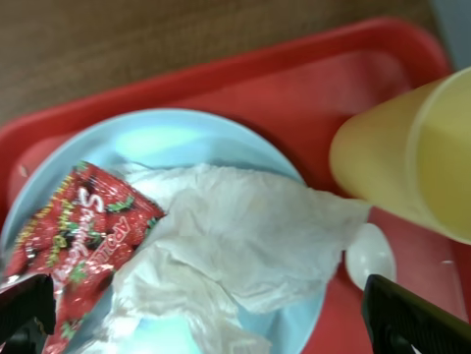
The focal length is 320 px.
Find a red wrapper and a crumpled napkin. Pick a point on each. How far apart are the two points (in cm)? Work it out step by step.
Red wrapper: pixel (78, 241), depth: about 17.4 cm
Crumpled napkin: pixel (239, 246), depth: about 18.4 cm
Gap in the image plane: about 9.0 cm
Depth gap = 18.4 - 17.4 = 1.0 cm
Distance = sqrt(gap in the image plane^2 + depth gap^2) = sqrt(9.0^2 + 1.0^2) = 9.1 cm
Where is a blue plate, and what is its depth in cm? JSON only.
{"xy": [151, 138], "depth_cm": 18.8}
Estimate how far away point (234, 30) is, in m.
0.202
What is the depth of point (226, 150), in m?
0.199
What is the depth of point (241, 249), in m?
0.183
